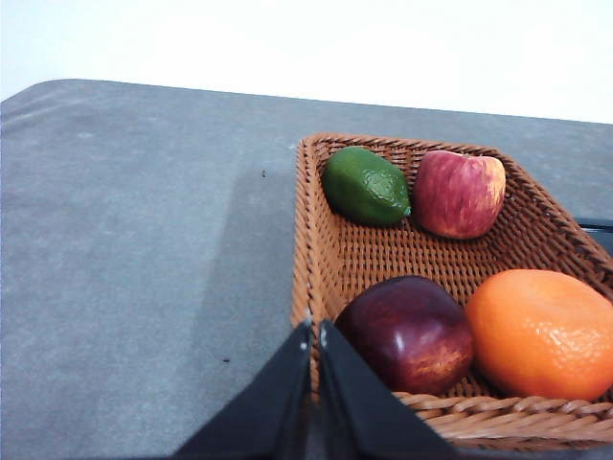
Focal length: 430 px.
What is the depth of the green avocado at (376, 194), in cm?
35.8
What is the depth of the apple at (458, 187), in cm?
33.4
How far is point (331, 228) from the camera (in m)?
0.35
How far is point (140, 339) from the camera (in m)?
0.27
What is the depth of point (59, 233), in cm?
34.4
